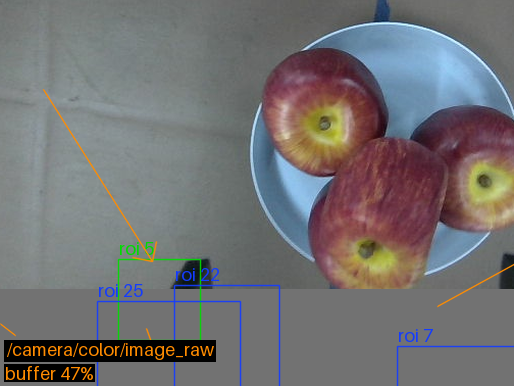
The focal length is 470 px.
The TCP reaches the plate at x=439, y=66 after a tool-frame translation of 3 in to the right, 3 in up and 7 in forward.
